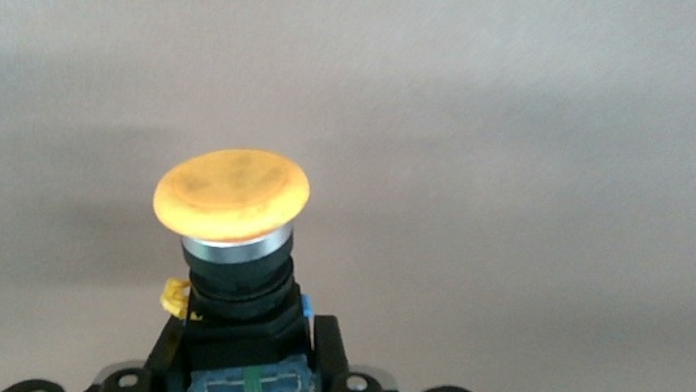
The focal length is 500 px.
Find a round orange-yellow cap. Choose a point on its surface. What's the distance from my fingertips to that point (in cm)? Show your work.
Where the fingertips would meet: pixel (253, 361), depth ≈ 16.4 cm
Round orange-yellow cap: pixel (231, 195), depth ≈ 12.1 cm
Ahead = object depth − fingertip depth = 12.1 − 16.4 = -4.3 cm
Right of the fingertips ≈ -0.3 cm
Down from the fingertips ≈ -5.7 cm
Straight-line distance = √(ahead² + right² + down²) = √((-4.3)² + (-0.3)² + (-5.7)²) = 7.1 cm
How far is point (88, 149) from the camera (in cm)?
24.8
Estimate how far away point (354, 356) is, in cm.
29.1
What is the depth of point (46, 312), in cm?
26.5
